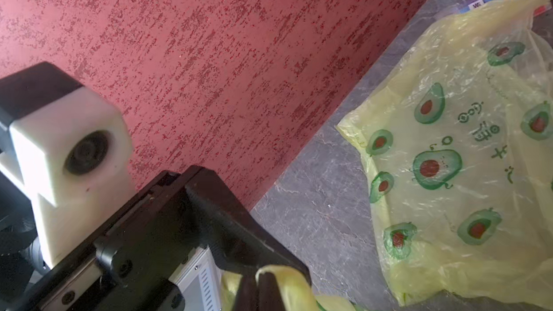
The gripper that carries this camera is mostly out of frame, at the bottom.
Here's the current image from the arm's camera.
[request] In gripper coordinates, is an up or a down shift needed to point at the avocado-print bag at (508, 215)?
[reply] down
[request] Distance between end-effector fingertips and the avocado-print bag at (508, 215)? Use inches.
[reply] 15.1
